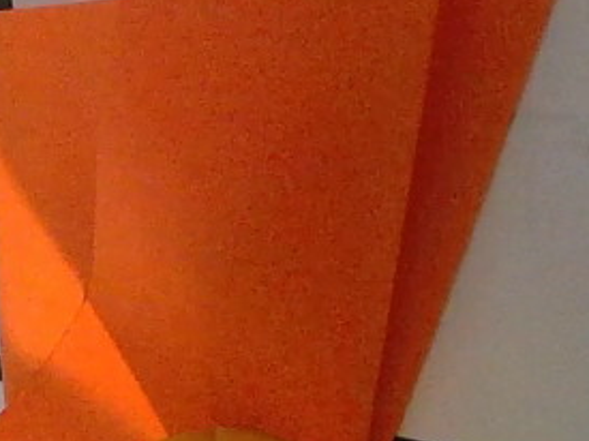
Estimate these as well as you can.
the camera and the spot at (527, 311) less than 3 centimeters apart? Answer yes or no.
no
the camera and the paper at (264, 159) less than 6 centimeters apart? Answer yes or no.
no
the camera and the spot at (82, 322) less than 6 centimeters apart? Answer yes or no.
no
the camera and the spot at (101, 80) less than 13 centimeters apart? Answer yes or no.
yes
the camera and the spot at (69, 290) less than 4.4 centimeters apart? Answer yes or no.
no
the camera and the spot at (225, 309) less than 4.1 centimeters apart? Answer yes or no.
no
